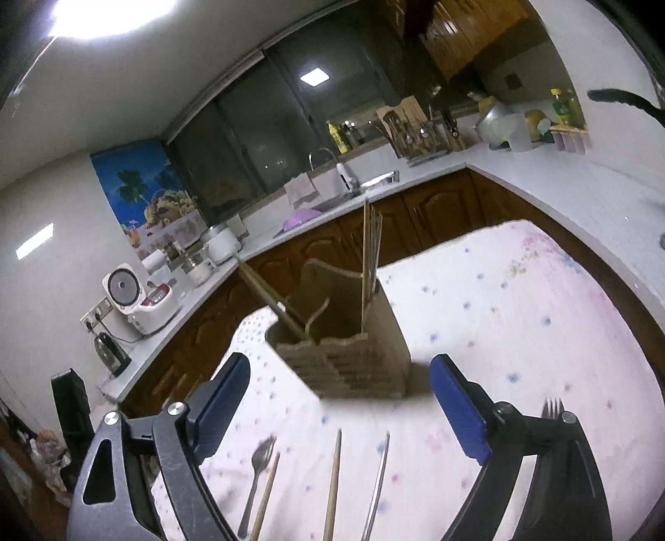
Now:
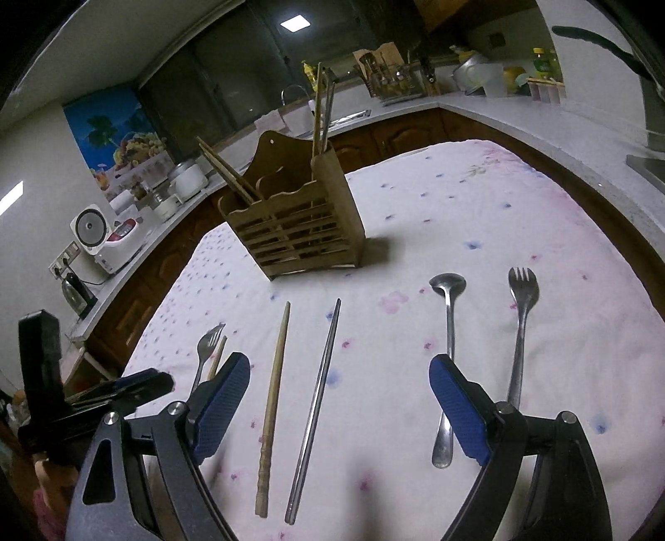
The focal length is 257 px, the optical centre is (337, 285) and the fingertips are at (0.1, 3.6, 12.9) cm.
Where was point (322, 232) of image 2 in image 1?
[372, 373]
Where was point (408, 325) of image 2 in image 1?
[450, 463]
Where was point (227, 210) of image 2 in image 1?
[275, 341]
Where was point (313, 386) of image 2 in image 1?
[366, 516]
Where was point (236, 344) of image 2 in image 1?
[290, 463]
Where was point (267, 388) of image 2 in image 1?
[324, 515]
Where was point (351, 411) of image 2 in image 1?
[398, 534]
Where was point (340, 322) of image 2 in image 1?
[389, 456]
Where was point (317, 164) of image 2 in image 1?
[368, 321]
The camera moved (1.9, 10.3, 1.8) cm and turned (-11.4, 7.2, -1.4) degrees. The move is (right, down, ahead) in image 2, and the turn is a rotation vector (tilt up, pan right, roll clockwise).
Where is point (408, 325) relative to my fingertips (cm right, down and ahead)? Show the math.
Match in image 1: (450, 463)
Lens distortion: too large to triangulate
Depth ≈ 21.9 cm
Right of the camera ≈ 6.2 cm
Down from the camera ≈ 3.5 cm
From the fingertips = (right, down, depth) − fingertips = (6.2, 3.5, 21.9) − (0.1, 3.6, 12.9) = (6.1, -0.1, 9.0) cm
Between the fingers? no
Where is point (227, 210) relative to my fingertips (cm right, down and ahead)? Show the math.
Match in image 1: (275, 341)
Lens distortion: too large to triangulate
Depth ≈ 29.8 cm
Right of the camera ≈ -14.1 cm
Down from the camera ≈ -9.7 cm
From the fingertips = (right, down, depth) − fingertips = (-14.1, -9.7, 29.8) − (0.1, 3.6, 12.9) = (-14.2, -13.3, 16.9) cm
Between the fingers? no
